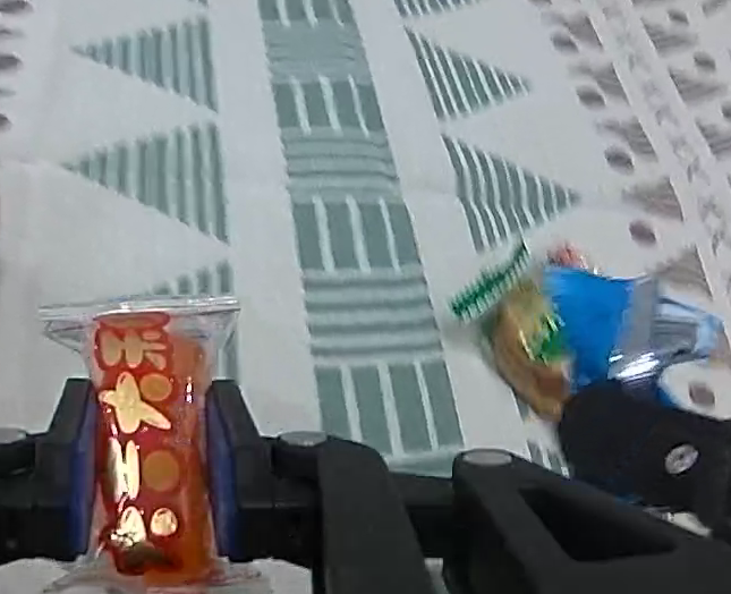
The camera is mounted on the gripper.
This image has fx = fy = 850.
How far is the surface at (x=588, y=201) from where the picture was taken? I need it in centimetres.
Roughly 41.9 cm.

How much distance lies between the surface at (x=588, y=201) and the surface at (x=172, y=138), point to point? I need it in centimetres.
My estimate is 20.9 cm.

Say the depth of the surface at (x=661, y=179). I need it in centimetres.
About 44.8 cm.

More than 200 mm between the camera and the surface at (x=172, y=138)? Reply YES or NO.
YES

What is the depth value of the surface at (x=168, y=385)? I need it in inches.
5.3 in, roughly.

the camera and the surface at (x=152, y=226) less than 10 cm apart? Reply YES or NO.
NO

